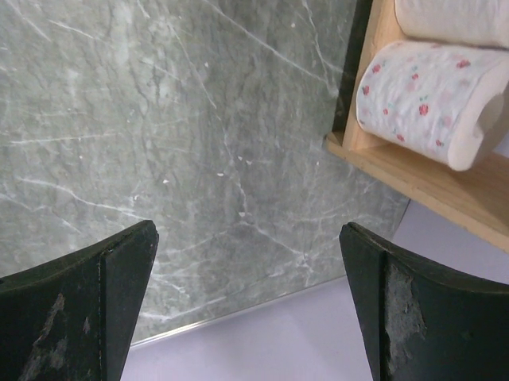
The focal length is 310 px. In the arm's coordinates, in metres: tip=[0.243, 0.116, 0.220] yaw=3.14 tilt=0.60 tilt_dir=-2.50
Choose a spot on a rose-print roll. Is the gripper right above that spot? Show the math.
Rose-print roll: at (432, 98)
Going straight down, the gripper lands at: (155, 107)
Gap right in the picture ~ 0.210 m
Gap up in the picture ~ 0.019 m
Picture right, in the arm's axes = (cos(yaw), sin(yaw)) = (cos(3.14), sin(3.14)) = (-1.000, 0.002)
Picture up, in the arm's axes = (-sin(yaw), cos(yaw)) = (-0.002, -1.000)
Move = gap right * picture right + gap up * picture up = 0.210 * (-1.000, 0.002) + 0.019 * (-0.002, -1.000) = (-0.210, -0.019) m
Target = tip + move = (0.243, 0.116) + (-0.210, -0.019) = (0.033, 0.097) m
Distance to move = sqrt((-0.210)**2 + (-0.019)**2) = 0.211 m
Lined up (within 0.02 m)? 0.211 >= 0.02, so no
